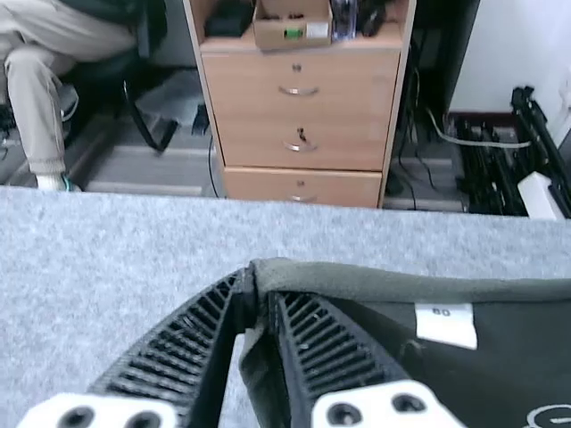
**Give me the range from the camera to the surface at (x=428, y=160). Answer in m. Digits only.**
1.411

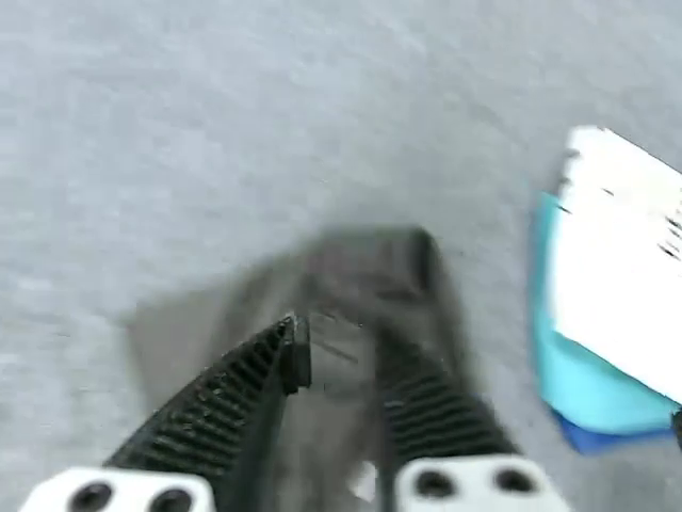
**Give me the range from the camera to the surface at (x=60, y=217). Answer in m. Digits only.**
0.266

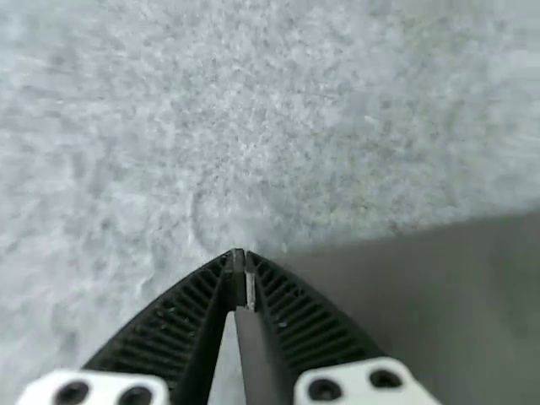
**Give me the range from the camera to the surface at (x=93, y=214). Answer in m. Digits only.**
0.157

